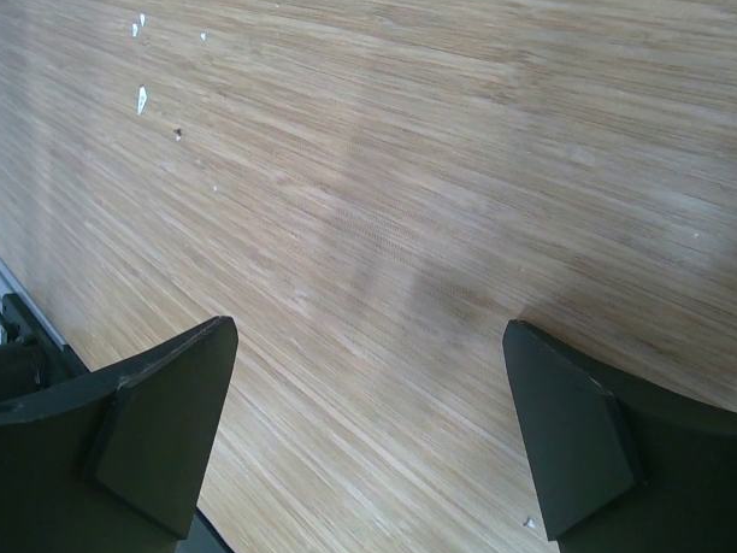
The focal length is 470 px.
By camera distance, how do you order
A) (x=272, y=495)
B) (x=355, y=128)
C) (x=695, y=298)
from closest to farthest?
(x=695, y=298)
(x=355, y=128)
(x=272, y=495)

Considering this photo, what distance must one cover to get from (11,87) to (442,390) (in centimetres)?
48.7

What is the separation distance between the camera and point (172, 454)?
0.107 metres

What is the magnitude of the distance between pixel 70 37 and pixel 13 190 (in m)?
0.192

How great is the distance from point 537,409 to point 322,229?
116 mm

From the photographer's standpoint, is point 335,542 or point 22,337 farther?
point 22,337

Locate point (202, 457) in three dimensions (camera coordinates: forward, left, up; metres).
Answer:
(0.126, 0.044, -0.048)

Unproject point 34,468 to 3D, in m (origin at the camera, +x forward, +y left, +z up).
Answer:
(0.064, 0.046, -0.026)

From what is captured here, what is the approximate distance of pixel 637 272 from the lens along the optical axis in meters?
0.128

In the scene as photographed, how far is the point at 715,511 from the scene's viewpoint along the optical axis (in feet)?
0.195

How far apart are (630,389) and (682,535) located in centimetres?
2.8

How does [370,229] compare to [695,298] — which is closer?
[695,298]

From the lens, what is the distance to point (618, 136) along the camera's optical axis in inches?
5.01

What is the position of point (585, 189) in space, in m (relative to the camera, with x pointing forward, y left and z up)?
(0.134, -0.062, 0.025)

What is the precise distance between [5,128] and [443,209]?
486 millimetres

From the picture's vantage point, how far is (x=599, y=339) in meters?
0.136

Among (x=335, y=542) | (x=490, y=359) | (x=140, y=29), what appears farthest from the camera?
(x=140, y=29)

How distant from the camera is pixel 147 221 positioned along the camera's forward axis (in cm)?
29.6

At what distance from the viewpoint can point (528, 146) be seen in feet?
0.469

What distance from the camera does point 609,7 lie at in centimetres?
12.5

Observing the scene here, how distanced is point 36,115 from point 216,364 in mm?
390

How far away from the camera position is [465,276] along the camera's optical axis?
0.528ft
